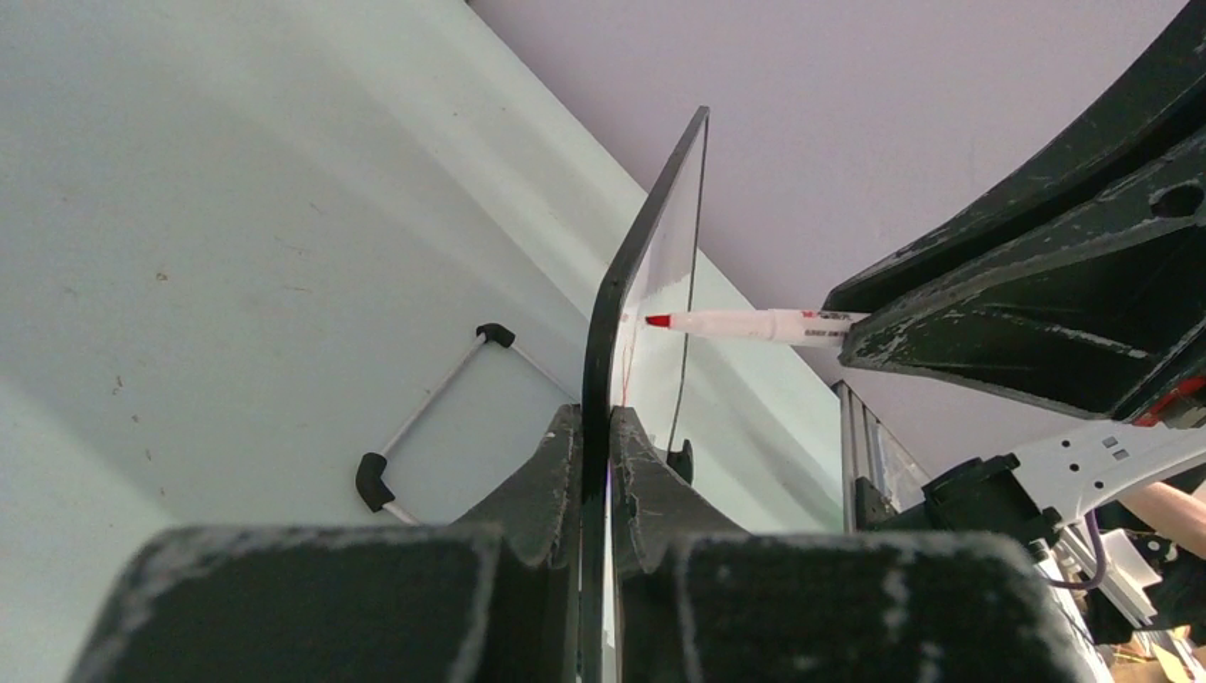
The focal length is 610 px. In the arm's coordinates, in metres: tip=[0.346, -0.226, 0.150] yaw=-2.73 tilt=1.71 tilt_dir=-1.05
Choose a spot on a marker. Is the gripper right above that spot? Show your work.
Marker: at (801, 327)
Where the gripper would land: (344, 640)
Offset right in the picture ≈ 0.041 m
Offset up in the picture ≈ 0.031 m
Picture right, in the arm's axes = (cos(yaw), sin(yaw)) = (cos(-2.73), sin(-2.73)) = (-0.916, -0.400)
Picture up, in the arm's axes = (-sin(yaw), cos(yaw)) = (0.400, -0.916)
Move = offset right × picture right + offset up × picture up = 0.041 × (-0.916, -0.400) + 0.031 × (0.400, -0.916) = (-0.025, -0.045) m
New position = tip + move = (0.346, -0.226) + (-0.025, -0.045) = (0.321, -0.271) m
Length of the move = √((-0.025)² + (-0.045)²) = 0.051 m
Lined up (within 0.02 m)? 0.051 ≥ 0.02, so no
